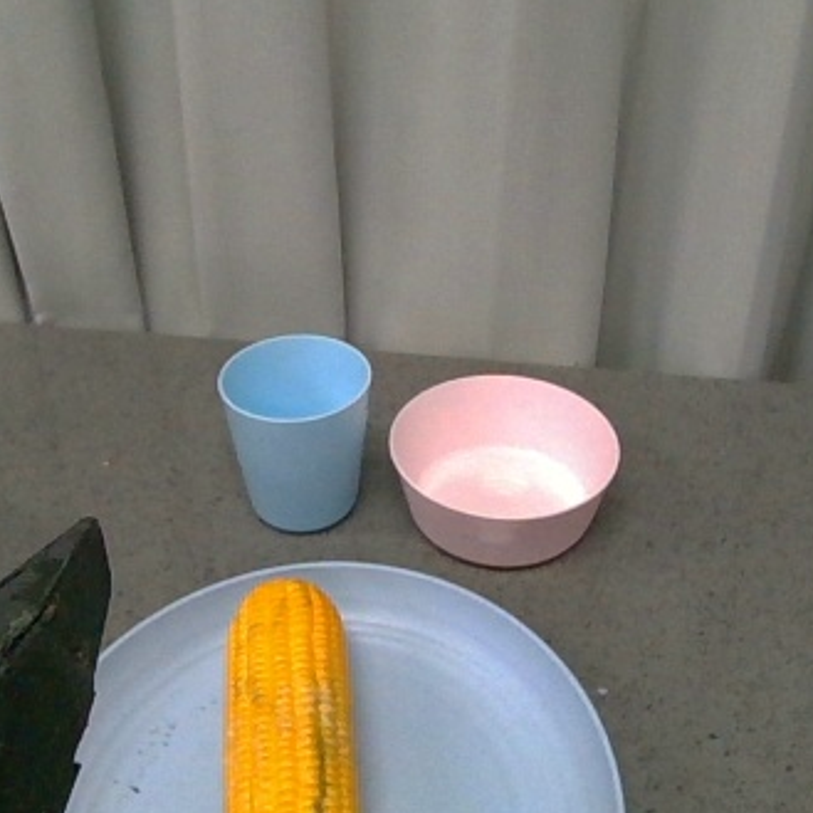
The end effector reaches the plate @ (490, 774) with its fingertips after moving 2.3 cm right, 28.0 cm down and 17.1 cm forward.
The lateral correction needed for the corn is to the left.
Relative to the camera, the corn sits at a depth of 32.6 cm.
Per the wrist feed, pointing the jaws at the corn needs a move down.
